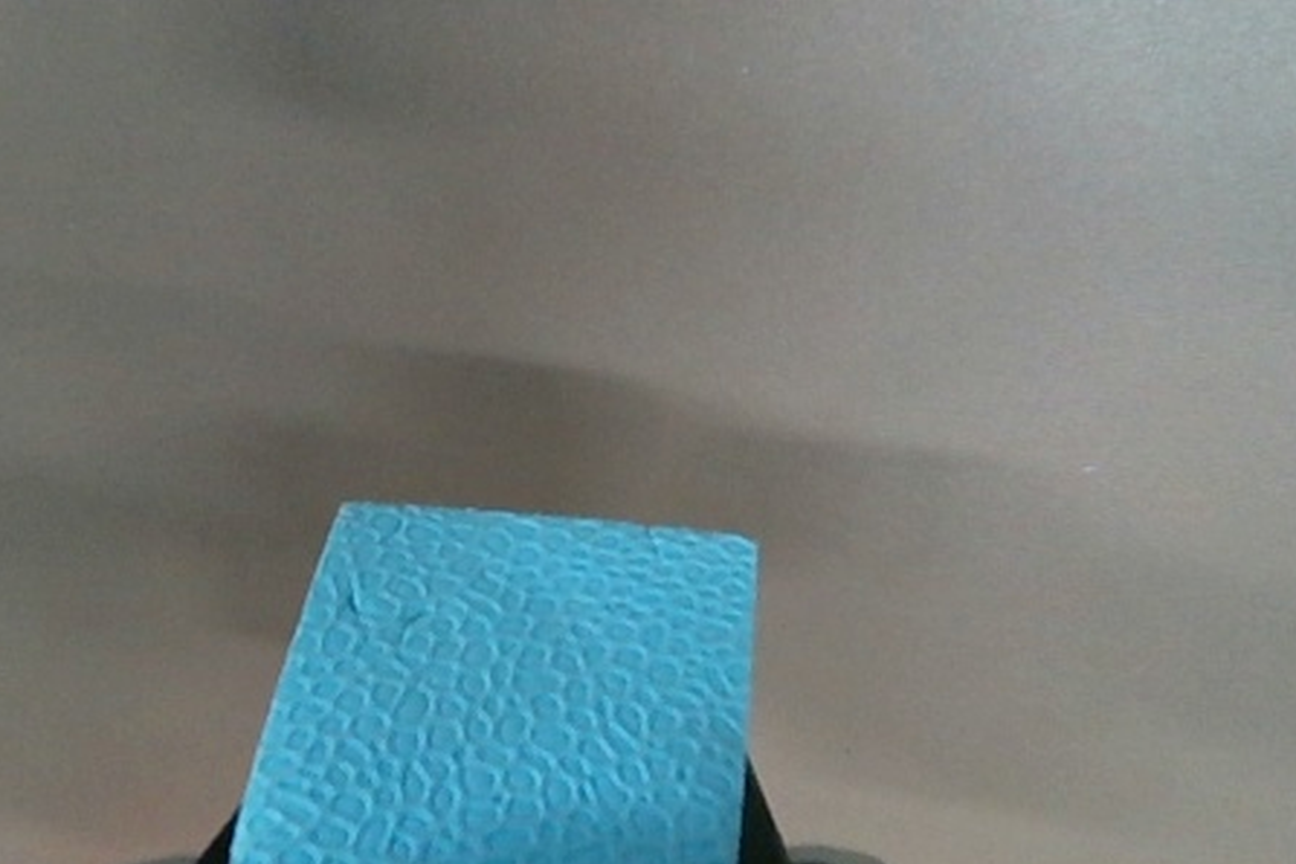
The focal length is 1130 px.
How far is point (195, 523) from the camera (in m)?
0.260
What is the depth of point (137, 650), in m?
0.279
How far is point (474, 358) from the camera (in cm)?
23.1
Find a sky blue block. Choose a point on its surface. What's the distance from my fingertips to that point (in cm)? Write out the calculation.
Where the fingertips would meet: at (512, 781), depth ~ 16.4 cm
Sky blue block: at (485, 845), depth ~ 11.7 cm
Ahead = object depth - fingertip depth = 11.7 - 16.4 = -4.7 cm
Right of the fingertips ~ 0.0 cm
Down from the fingertips ~ -1.0 cm
Distance = sqrt(ahead**2 + right**2 + down**2) = sqrt((-4.7)**2 + 0.0**2 + (-1.0)**2) = 4.8 cm
